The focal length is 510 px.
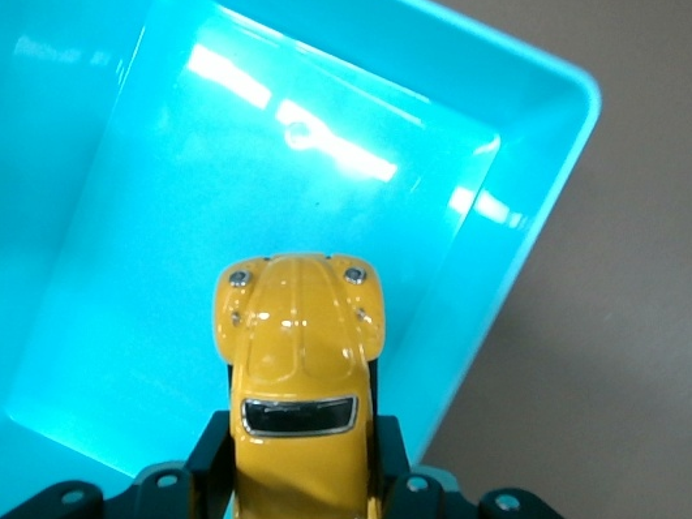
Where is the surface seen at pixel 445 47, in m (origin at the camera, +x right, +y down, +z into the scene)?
(0.042, -0.089, 0.214)

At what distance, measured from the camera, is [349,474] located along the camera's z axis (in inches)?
5.21

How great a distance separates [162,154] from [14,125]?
0.275 ft

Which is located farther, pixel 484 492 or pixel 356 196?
pixel 484 492

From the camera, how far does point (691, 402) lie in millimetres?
313

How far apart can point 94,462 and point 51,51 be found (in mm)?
250

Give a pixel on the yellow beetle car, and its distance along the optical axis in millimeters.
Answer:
(299, 408), 130 millimeters

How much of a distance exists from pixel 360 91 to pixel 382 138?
0.030m

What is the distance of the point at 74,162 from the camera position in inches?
11.24

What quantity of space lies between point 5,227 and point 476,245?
244mm

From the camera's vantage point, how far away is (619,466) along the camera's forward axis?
1.048 ft

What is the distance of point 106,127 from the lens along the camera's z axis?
29.8 cm

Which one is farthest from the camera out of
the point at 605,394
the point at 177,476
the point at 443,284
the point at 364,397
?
the point at 605,394

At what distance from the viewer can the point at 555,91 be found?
0.204 m

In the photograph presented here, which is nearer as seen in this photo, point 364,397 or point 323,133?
point 364,397

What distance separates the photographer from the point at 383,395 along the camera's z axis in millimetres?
311

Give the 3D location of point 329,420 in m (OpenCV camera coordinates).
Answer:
(-0.004, 0.042, 0.131)

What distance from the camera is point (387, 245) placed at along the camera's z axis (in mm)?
307
